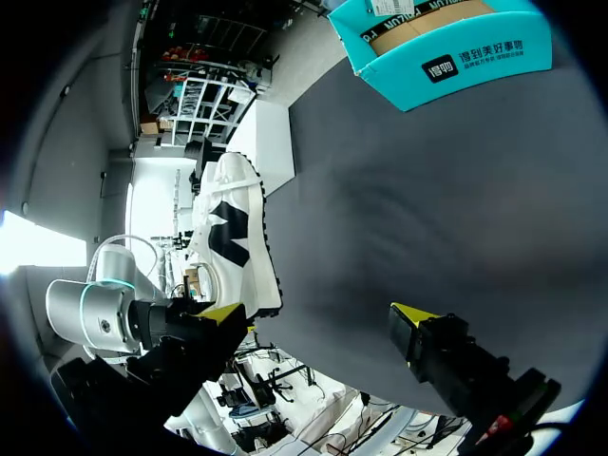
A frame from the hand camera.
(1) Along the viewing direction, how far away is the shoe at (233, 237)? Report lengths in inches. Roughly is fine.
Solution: 10
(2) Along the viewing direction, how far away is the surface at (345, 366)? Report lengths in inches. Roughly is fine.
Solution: 19
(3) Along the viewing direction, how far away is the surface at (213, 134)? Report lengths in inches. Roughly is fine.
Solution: 159
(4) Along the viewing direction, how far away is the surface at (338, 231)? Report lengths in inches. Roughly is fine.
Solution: 19
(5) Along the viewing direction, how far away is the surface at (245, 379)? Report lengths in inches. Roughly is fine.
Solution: 59
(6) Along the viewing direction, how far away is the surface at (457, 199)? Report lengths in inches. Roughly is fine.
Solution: 11
